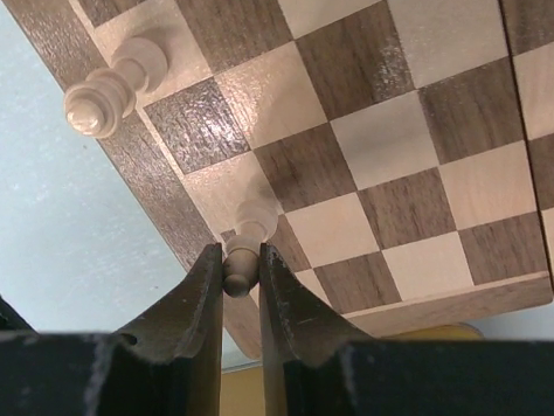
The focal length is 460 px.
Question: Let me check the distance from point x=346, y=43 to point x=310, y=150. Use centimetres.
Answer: around 4 centimetres

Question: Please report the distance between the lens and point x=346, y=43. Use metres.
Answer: around 0.14 metres

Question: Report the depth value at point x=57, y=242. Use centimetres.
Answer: around 24 centimetres

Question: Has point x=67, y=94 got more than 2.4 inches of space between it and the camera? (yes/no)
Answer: yes

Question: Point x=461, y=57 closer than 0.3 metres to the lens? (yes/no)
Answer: yes

